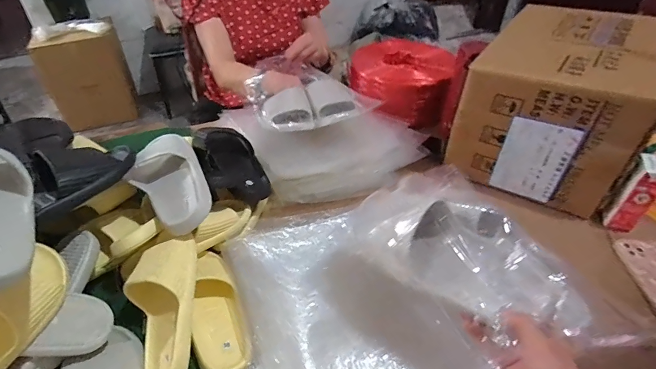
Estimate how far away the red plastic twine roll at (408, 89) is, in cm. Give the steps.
Edge pixels: (348, 74), (453, 74)
True size ~ 27.0 cm
Size in pixels = 453 - 348 = 105 px
Focal length ~ 380 px
Depth = focal length * true size / size in pixels = 380 * 27.0 / 105 = 97.7 cm
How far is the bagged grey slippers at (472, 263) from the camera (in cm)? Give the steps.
Edge pixels: (398, 182), (576, 336)
True size ~ 28.5 cm
Size in pixels = sqrt((576 - 398)**2 + (336 - 182)**2) = 235 px
Depth = focal length * true size / size in pixels = 380 * 28.5 / 235 = 46.1 cm
